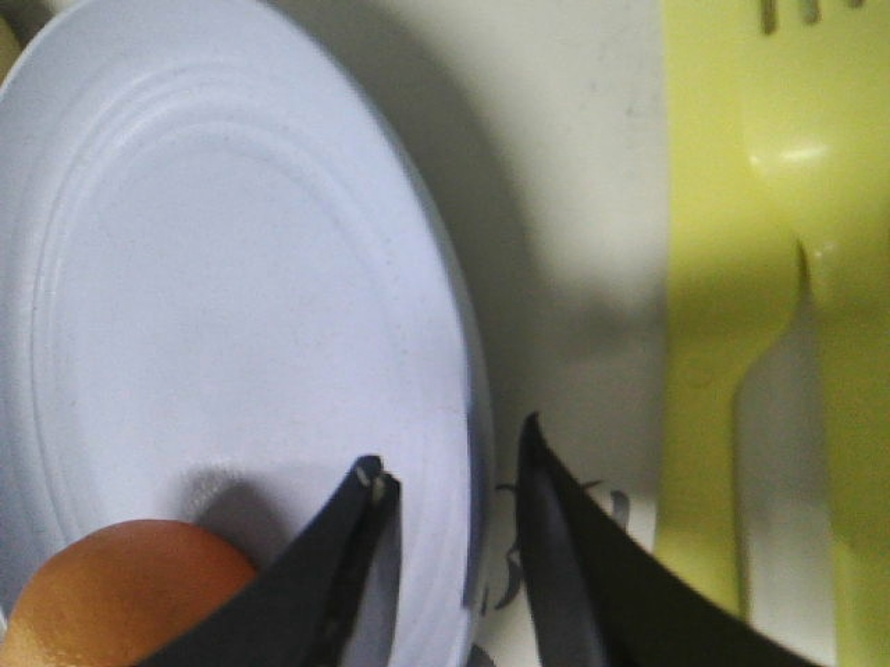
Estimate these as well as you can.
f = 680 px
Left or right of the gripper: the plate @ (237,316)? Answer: Left
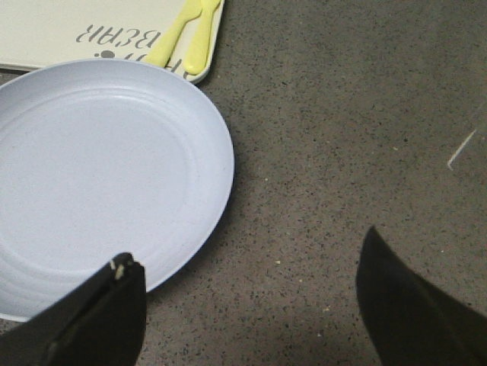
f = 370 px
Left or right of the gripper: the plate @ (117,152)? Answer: Left
